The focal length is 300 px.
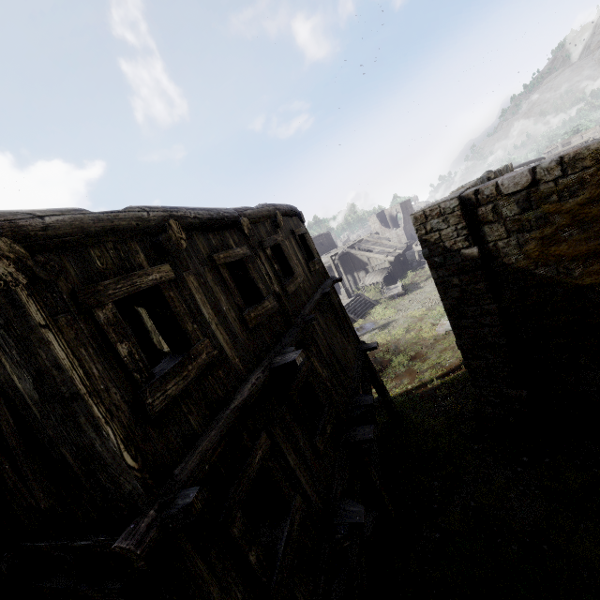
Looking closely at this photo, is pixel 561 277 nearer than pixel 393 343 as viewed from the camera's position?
Yes

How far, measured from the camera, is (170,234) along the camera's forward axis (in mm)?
4289

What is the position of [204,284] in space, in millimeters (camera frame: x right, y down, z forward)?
(-1482, -241, 4672)

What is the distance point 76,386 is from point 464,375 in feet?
48.6

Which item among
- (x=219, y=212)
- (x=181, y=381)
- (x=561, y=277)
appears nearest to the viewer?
(x=181, y=381)

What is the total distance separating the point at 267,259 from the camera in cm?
701

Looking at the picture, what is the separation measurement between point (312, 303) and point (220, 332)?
396 centimetres

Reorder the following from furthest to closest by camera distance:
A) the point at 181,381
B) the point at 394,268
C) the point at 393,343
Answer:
the point at 394,268
the point at 393,343
the point at 181,381

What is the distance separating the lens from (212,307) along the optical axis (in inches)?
182

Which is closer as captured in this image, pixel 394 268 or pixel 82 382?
pixel 82 382

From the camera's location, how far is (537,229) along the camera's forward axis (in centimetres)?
700

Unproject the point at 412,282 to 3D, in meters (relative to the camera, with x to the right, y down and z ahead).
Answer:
(11.94, -1.85, 31.98)

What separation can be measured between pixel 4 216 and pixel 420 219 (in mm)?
8348

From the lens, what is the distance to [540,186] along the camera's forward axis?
6.66 m

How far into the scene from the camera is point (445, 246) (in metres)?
8.16

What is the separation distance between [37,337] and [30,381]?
1.17 ft

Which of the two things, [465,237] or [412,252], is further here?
[412,252]

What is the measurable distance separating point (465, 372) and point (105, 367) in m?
14.8

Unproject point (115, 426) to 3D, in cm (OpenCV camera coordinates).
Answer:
(-165, 113, 269)

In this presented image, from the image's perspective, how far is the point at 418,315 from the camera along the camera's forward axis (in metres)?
22.4

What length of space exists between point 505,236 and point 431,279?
23.8 metres

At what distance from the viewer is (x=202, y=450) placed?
3275 millimetres

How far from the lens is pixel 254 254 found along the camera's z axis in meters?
6.52
